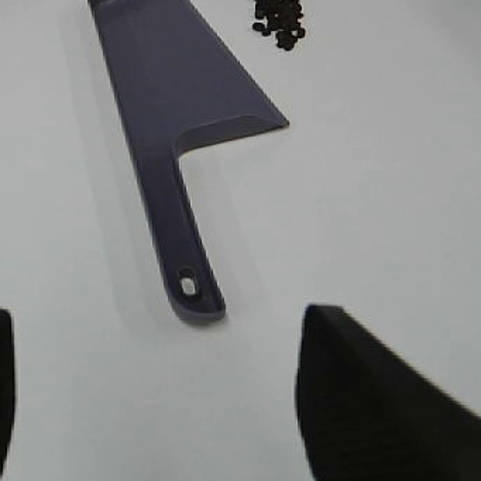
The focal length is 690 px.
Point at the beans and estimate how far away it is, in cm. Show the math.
Location: (279, 14)
Edge pixels: (254, 17), (303, 14)
Size in the image = sqrt((303 - 254)^2 + (17 - 14)^2) = 49 px
True size ≈ 4.1 cm
Depth = focal length * true size / size in the image = 690 * 4.1 / 49 = 57.7 cm
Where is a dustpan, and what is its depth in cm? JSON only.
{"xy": [178, 113], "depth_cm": 52.1}
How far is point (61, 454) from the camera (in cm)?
36.5
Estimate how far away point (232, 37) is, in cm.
58.1
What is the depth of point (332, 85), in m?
0.531
